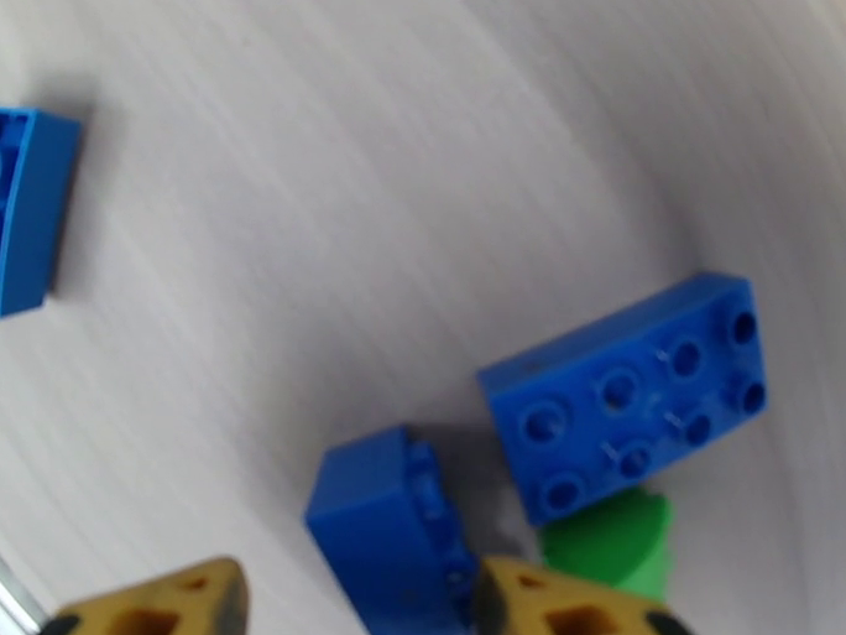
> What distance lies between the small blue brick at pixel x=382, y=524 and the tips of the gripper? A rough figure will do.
Around 2 cm to the small blue brick at pixel x=382, y=524.
